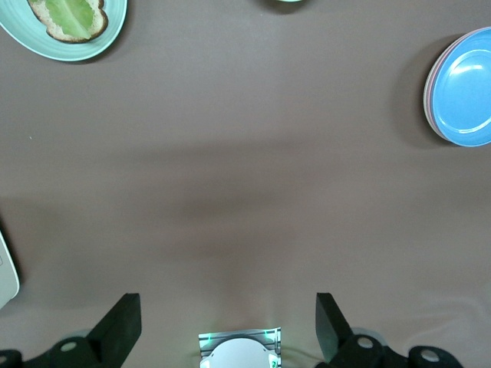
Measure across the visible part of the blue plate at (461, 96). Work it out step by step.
Physical span ~ 18.3 cm
Edge pixels: (461, 42), (461, 145)
Apparent span = 145 - 42 = 103 px
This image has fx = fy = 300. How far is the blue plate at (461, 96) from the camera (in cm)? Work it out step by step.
Depth = focal length * physical span / apparent span = 300 * 18.3 / 103 = 53.3 cm
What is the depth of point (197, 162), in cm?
55.3
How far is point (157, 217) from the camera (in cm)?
58.3
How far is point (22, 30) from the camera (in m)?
0.442
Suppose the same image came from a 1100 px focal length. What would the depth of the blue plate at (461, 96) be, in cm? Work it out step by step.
Depth = focal length * physical span / apparent span = 1100 * 18.3 / 103 = 195.4 cm
